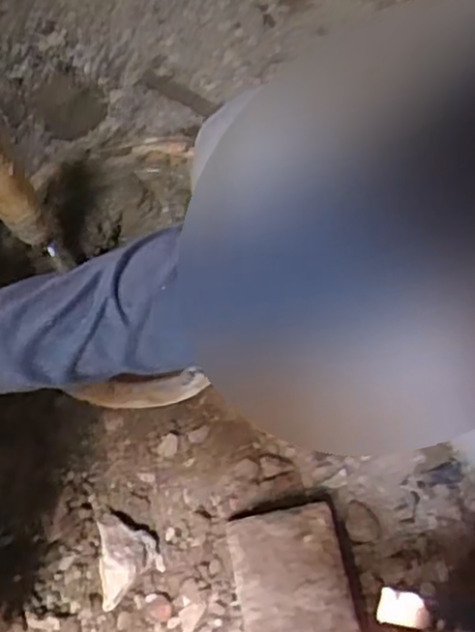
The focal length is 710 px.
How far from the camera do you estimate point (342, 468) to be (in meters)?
0.74

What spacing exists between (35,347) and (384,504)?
489mm

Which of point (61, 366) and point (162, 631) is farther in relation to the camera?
point (162, 631)

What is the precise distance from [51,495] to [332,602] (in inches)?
11.64

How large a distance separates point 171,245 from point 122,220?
0.29 meters

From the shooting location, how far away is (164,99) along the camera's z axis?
88.0 centimetres

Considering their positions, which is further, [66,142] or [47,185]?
[66,142]

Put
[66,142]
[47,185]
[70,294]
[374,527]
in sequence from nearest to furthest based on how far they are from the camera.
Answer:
[70,294], [47,185], [374,527], [66,142]

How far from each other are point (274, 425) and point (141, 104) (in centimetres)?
43.1

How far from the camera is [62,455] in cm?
74.6

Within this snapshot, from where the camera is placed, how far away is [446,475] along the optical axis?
29.39 inches

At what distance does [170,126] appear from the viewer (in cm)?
87.1

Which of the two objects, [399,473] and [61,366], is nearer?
[61,366]

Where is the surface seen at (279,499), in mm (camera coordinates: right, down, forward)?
(42, 186, 725)

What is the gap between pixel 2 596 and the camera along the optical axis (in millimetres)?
686

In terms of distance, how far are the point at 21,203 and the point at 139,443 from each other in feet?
1.07

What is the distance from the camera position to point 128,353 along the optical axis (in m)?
0.39

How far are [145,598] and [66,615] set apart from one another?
0.08m

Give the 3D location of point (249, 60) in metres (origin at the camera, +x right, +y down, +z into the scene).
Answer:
(0.015, -0.328, 0.899)

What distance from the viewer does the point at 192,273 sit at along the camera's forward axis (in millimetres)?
379

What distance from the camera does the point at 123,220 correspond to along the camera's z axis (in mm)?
664

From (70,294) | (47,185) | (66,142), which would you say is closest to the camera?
(70,294)

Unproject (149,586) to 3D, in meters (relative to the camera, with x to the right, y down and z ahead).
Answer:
(-0.087, 0.265, 0.696)
